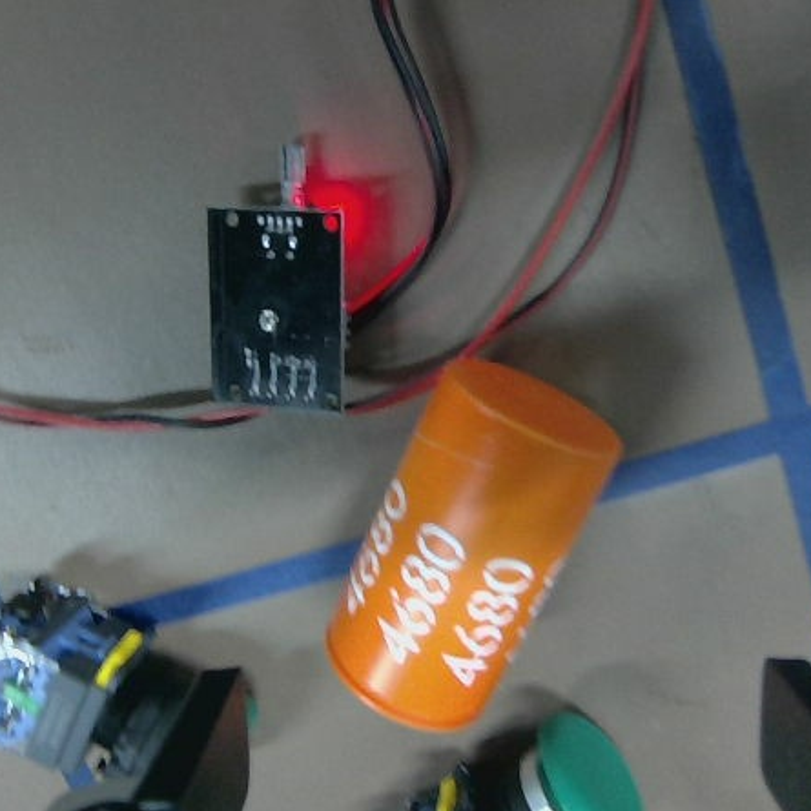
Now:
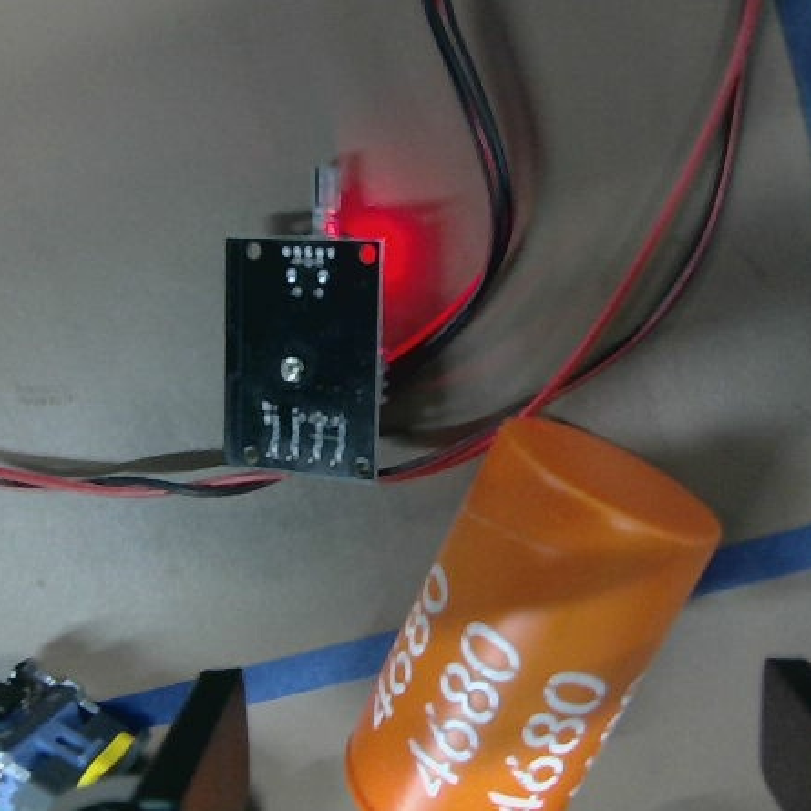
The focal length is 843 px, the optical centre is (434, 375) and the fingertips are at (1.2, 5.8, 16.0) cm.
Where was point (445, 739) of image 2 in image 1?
[408, 616]
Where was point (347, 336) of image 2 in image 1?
[315, 292]
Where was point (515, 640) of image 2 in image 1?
[460, 537]
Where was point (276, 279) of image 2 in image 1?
[252, 244]
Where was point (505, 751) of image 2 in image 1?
[455, 623]
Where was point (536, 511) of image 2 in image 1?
[474, 434]
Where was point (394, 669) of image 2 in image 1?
[364, 565]
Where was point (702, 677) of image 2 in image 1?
[613, 565]
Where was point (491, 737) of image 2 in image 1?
[443, 613]
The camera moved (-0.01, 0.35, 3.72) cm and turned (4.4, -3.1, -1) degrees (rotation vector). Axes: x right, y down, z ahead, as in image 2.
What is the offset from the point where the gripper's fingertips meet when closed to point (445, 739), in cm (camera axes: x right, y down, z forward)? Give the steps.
Same point in image 1: (408, 616)
Lens distortion: small
Corrected for the turn = (408, 616) rotated by (-4.4, 3.1, 1) degrees = (449, 688)
Disparity in y = 688 - 739 = -51 px
Pixels from centre = 688 - 375 = 313 px
Depth = (focal length * move down - pixels from centre * move ahead) / disparity = (843 * 0.35 - 313 * 3.72) / (-51) = (295.05 - 1164.36) / (-51) = -869.31 / (-51) = 17.0 cm
Right of the camera = (x - centre x) * depth / focal length = (445 - 434) * 17.0 / 843 = 0.2 cm
Down from the camera = (y - centre y) * depth / focal length = (739 - 375) * 17.0 / 843 = 7.3 cm
From the fingertips = (right, down, depth) - fingertips = (0.2, 7.3, 17.0) - (1.2, 5.8, 16.0) = (-1.0, 1.5, 1.0) cm
Between the fingers? maybe
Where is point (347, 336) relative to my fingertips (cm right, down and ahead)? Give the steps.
Same point in image 1: (315, 292)
Lens distortion: small
Corrected for the turn = (315, 292) rotated by (-4.4, 3.1, 1) degrees = (363, 356)
Disparity in y = 356 - 336 = 20 px
Pixels from centre = 356 - 375 = -19 px
Depth = (focal length * move down - pixels from centre * move ahead) / disparity = (843 * 0.35 - (-19) * 3.72) / 20 = (295.05 - (-70.68)) / 20 = 365.73 / 20 = 18.3 cm
Right of the camera = (x - centre x) * depth / focal length = (347 - 434) * 18.3 / 843 = -1.9 cm
Down from the camera = (y - centre y) * depth / focal length = (336 - 375) * 18.3 / 843 = -0.8 cm
From the fingertips = (right, down, depth) - fingertips = (-1.9, -0.8, 18.3) - (1.2, 5.8, 16.0) = (-3.1, -6.6, 2.3) cm
Between the fingers? no
